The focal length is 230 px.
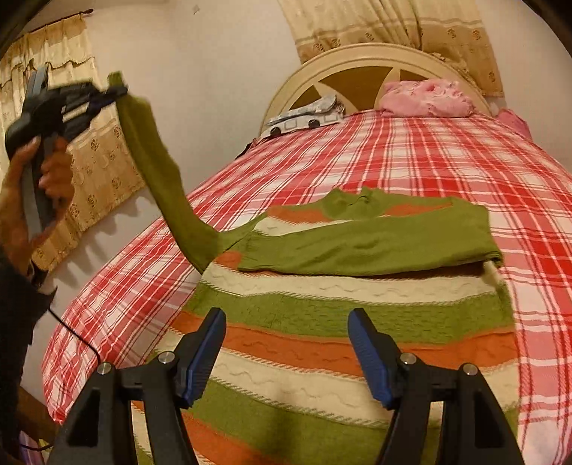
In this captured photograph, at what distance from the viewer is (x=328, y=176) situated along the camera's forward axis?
0.557m

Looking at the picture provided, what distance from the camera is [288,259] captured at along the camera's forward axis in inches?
12.39

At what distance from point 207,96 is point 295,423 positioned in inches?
98.51

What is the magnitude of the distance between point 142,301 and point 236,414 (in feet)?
1.084

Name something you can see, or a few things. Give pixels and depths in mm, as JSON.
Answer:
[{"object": "pink pillow", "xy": [426, 98], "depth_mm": 906}, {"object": "red-and-white plaid bedsheet", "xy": [452, 161], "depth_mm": 424}]

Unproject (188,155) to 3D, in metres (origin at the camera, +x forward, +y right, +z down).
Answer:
(1.889, -0.881, -0.720)

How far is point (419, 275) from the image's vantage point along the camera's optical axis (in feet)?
0.701

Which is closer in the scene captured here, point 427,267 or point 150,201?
point 427,267

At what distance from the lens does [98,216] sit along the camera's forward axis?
1156 millimetres

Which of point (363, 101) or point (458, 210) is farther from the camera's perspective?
point (363, 101)

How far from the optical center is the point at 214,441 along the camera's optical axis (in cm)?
12.5

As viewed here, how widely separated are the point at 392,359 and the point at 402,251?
0.639 feet

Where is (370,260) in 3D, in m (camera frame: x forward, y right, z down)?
(0.250, 0.096, 0.031)

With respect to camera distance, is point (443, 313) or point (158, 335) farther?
point (158, 335)

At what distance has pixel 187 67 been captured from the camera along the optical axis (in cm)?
174.8

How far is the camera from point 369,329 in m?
0.089

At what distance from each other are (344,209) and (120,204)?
5.332 feet

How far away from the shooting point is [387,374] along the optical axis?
6.2 cm
